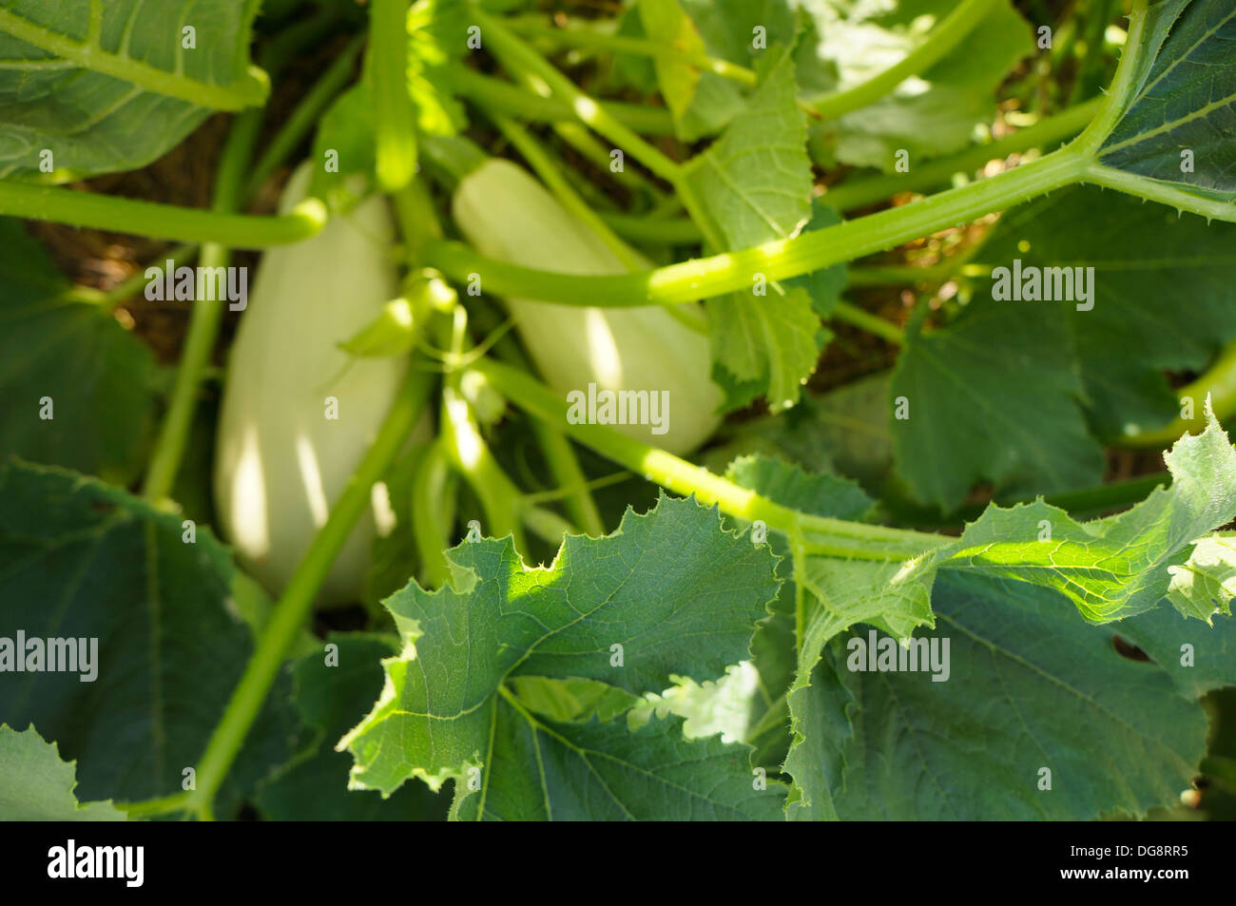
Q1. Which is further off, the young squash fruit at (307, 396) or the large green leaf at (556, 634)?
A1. young squash fruit

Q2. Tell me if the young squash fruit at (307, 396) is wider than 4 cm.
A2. yes

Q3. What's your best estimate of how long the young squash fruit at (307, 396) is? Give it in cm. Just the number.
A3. 21.2

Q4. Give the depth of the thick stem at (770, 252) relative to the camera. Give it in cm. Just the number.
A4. 56.3

